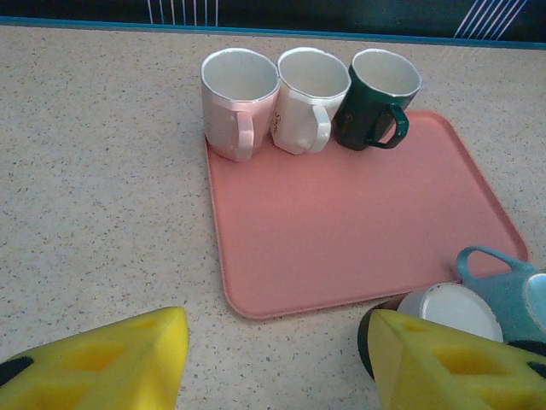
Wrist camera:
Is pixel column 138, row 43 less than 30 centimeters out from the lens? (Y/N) N
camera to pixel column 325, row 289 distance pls 35.3 centimeters from the camera.
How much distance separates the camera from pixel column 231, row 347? 31.1 centimeters.
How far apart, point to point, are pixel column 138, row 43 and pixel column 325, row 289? About 46.4 centimeters, straight-line.
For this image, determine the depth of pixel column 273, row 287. That's 34.5 centimeters.
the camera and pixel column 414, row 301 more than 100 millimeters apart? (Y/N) Y
